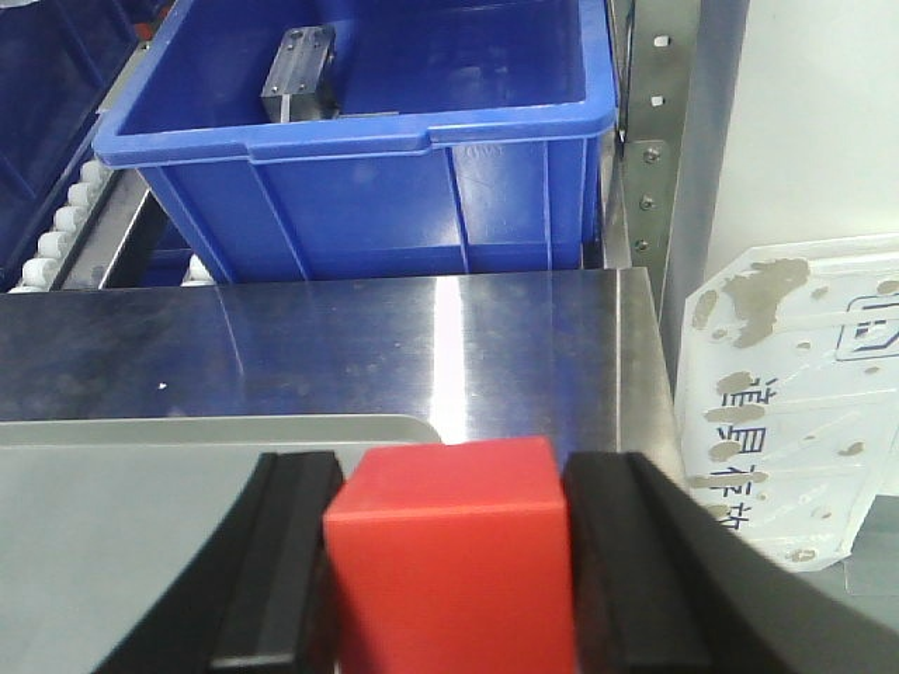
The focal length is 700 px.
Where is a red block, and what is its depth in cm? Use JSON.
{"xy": [447, 537], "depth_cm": 9.6}
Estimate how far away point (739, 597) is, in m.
0.07
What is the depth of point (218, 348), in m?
0.53
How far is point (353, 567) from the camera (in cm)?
9.8
